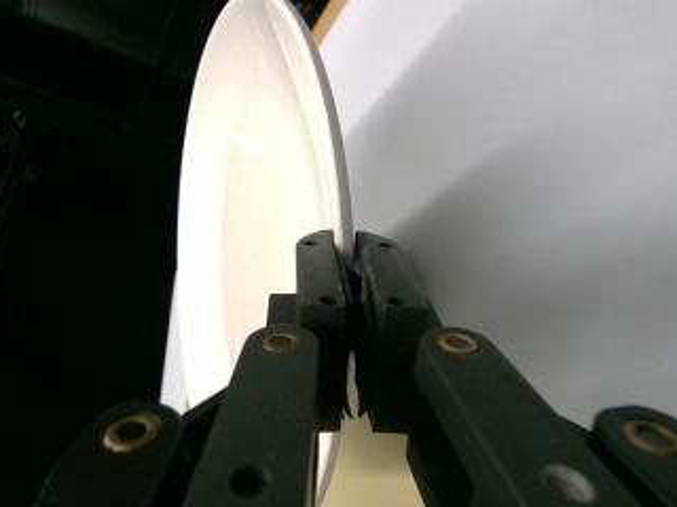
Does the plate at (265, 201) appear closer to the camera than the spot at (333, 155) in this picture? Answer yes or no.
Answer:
No.
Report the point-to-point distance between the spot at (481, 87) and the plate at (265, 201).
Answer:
About 114 mm.
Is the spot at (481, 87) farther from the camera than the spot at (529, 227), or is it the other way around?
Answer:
The spot at (481, 87).
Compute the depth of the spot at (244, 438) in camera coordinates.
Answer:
About 52 mm.
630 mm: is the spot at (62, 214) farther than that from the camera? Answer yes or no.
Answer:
Yes.
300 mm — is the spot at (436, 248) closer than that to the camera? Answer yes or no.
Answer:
Yes.
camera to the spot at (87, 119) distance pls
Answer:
About 1413 mm.
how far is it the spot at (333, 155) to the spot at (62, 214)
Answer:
About 1382 mm.
